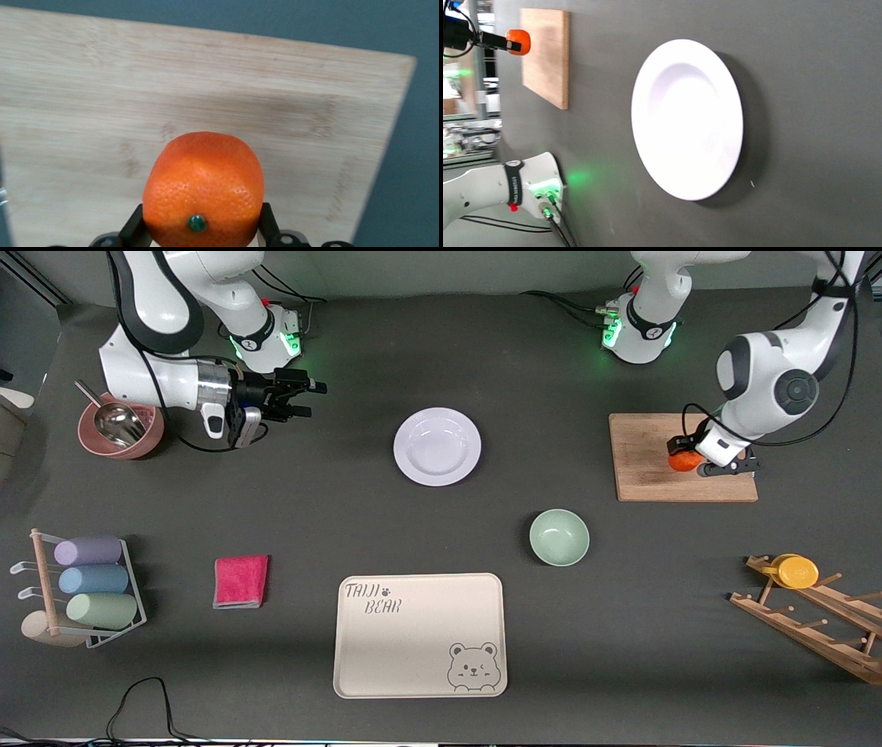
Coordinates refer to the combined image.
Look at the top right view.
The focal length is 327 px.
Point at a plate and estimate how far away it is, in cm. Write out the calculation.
Pixel: (687, 131)
Edge pixels: (687, 40), (687, 200)
Apparent size = 200 - 40 = 160 px
Physical size ≈ 21.2 cm
Depth = focal length * physical size / apparent size = 327 * 21.2 / 160 = 43.3 cm
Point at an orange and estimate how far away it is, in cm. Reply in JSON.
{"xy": [525, 42], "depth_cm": 85.4}
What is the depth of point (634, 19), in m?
0.548
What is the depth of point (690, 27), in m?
0.447
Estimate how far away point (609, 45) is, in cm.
62.7
